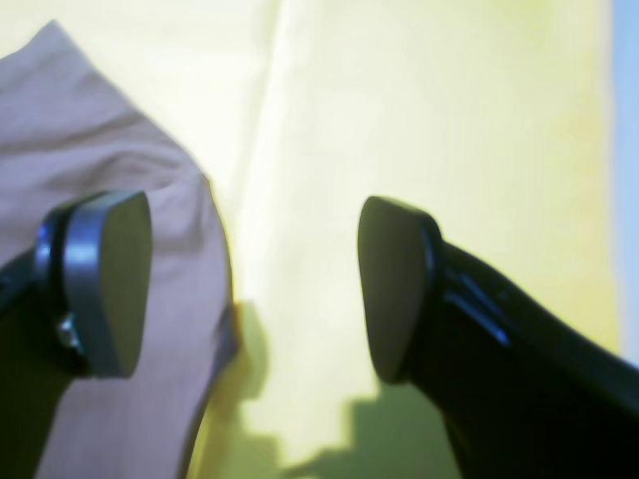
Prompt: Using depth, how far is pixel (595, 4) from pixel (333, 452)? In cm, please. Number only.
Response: 38.6

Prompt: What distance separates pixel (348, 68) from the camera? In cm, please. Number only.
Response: 29.9

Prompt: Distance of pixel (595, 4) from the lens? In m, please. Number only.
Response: 0.378

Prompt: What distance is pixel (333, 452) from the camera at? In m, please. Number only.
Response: 0.211

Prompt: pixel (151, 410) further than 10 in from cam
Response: No

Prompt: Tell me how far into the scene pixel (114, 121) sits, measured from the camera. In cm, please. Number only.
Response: 24.6

